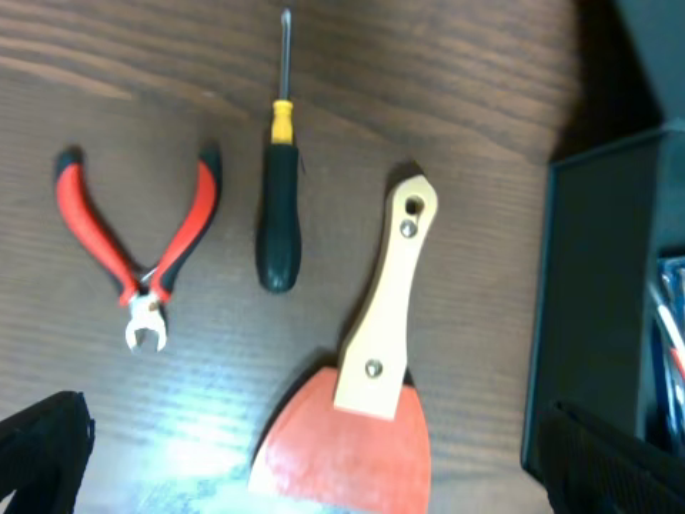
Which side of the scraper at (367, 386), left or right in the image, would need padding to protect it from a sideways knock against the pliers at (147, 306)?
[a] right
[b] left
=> b
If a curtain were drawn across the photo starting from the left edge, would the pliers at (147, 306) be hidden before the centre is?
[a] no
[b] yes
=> b
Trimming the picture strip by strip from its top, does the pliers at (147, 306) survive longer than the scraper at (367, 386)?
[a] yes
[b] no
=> b
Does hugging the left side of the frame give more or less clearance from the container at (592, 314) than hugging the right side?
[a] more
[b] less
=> a
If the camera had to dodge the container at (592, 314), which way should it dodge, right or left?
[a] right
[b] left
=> b
